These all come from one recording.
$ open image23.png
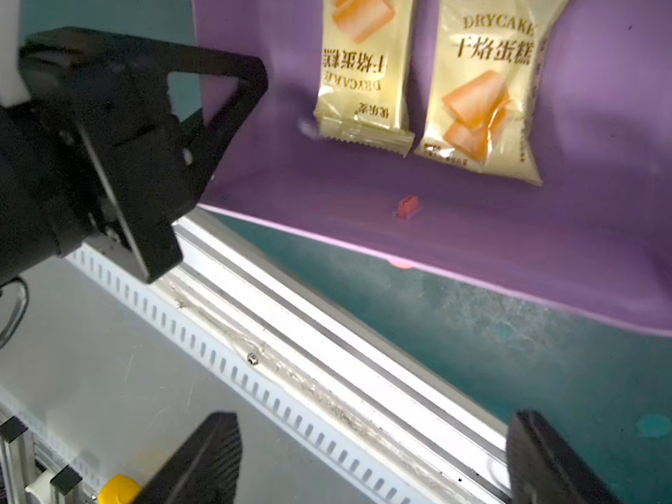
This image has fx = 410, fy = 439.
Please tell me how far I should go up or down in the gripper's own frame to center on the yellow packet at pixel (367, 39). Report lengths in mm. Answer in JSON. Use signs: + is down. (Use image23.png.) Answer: {"down_mm": -66}
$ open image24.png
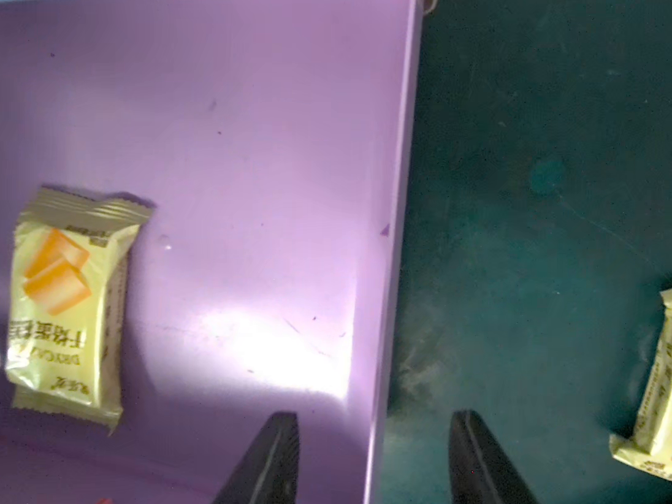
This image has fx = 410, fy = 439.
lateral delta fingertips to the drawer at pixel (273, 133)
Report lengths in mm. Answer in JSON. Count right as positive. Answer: {"right_mm": -37}
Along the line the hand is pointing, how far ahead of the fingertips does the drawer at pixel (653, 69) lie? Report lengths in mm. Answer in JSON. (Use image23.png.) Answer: {"answer_mm": 121}
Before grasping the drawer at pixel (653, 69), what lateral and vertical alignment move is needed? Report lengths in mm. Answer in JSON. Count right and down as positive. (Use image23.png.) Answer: {"right_mm": 122, "down_mm": -60}
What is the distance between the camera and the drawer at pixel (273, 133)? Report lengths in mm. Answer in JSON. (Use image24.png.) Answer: {"answer_mm": 166}
